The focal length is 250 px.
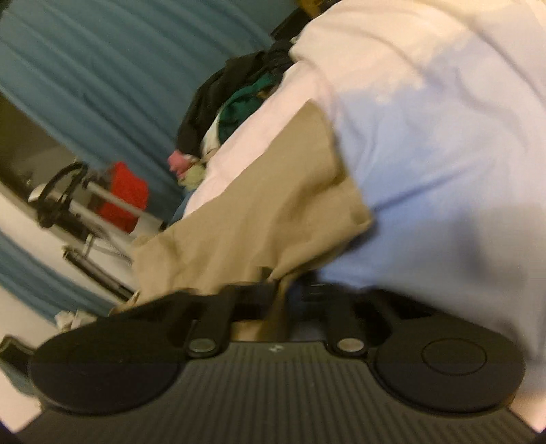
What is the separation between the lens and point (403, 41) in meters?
0.15

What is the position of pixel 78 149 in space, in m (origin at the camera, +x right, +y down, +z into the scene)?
(-1.037, -0.330, 1.001)

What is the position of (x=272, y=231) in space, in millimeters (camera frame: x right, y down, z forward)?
(-2, 10, 130)

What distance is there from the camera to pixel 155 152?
1236 mm

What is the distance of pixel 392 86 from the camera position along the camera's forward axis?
0.468 feet

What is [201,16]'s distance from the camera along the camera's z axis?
3.319ft

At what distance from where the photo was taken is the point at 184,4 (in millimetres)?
947

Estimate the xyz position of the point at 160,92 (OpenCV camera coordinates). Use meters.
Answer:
(-0.606, -0.628, 1.125)

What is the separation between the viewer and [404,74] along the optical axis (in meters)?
0.14

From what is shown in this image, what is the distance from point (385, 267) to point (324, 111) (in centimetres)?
13.6

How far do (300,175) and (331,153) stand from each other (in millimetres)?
25

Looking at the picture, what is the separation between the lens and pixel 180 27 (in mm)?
1004

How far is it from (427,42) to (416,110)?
0.07 m

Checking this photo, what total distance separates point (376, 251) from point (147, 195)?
105.2 centimetres

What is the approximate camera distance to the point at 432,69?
0.12 m

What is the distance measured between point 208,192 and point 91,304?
1.81 m

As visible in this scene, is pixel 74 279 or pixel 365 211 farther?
pixel 74 279

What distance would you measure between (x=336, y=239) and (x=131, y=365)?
8.9 centimetres

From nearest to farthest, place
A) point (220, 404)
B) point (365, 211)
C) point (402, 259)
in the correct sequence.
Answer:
point (220, 404), point (402, 259), point (365, 211)

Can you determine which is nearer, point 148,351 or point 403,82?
point 148,351

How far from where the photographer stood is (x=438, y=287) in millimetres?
74

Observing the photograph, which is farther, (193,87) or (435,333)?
(193,87)

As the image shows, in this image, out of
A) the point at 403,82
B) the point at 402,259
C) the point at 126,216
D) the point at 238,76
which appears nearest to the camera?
the point at 402,259
